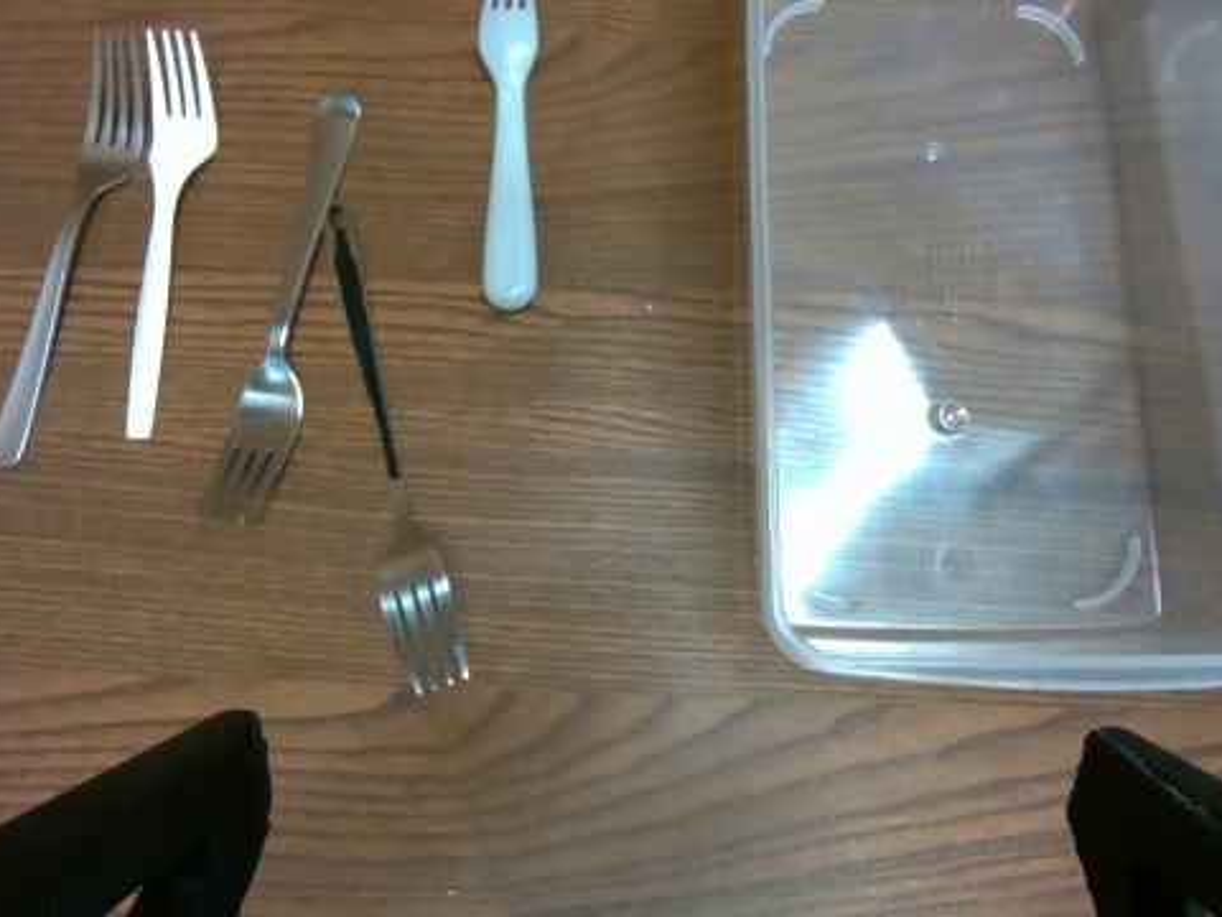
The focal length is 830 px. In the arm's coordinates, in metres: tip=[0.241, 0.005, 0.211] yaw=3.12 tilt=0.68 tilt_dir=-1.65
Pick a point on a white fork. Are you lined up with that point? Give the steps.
White fork: at (182, 92)
Spot straight below the gripper: (644, 679)
Gap right in the image ≈ -0.202 m
Gap up in the image ≈ 0.240 m
Image right, in the arm's axes = (cos(yaw), sin(yaw)) = (cos(3.12), sin(3.12)) = (-1.000, 0.022)
Image up, in the arm's axes = (-sin(yaw), cos(yaw)) = (-0.022, -1.000)
Move = gap right × image right + gap up × image up = -0.202 × (-1.000, 0.022) + 0.240 × (-0.022, -1.000) = (0.197, -0.244) m
Goal = tip + move = (0.241, 0.005) + (0.197, -0.244) = (0.438, -0.239) m
Distance to move = √(0.197² + (-0.244)²) = 0.314 m
Lined up (within 0.02 m)? 0.314 ≥ 0.02, so no
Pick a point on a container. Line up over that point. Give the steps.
Container: at (1106, 487)
Spot straight below the gripper: (644, 679)
Gap right in the image ≈ 0.185 m
Gap up in the image ≈ 0.076 m
Image right, in the arm's axes = (cos(yaw), sin(yaw)) = (cos(3.12), sin(3.12)) = (-1.000, 0.022)
Image up, in the arm's axes = (-sin(yaw), cos(yaw)) = (-0.022, -1.000)
Move = gap right × image right + gap up × image up = 0.185 × (-1.000, 0.022) + 0.076 × (-0.022, -1.000) = (-0.187, -0.072) m
Goal = tip + move = (0.241, 0.005) + (-0.187, -0.072) = (0.054, -0.067) m
Distance to move = √((-0.187)² + (-0.072)²) = 0.200 m
Lined up already (within 0.02 m)? 0.200 ≥ 0.02, so no
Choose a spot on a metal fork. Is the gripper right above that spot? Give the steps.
Metal fork: at (268, 419)
Spot straight below the gripper: (644, 679)
Gap right in the image ≈ -0.148 m
Gap up in the image ≈ 0.097 m
Image right, in the arm's axes = (cos(yaw), sin(yaw)) = (cos(3.12), sin(3.12)) = (-1.000, 0.022)
Image up, in the arm's axes = (-sin(yaw), cos(yaw)) = (-0.022, -1.000)
Move = gap right × image right + gap up × image up = -0.148 × (-1.000, 0.022) + 0.097 × (-0.022, -1.000) = (0.146, -0.100) m
Goal = tip + move = (0.241, 0.005) + (0.146, -0.100) = (0.387, -0.095) m
Distance to move = √(0.146² + (-0.100)²) = 0.177 m
Lined up (within 0.02 m)? 0.177 ≥ 0.02, so no
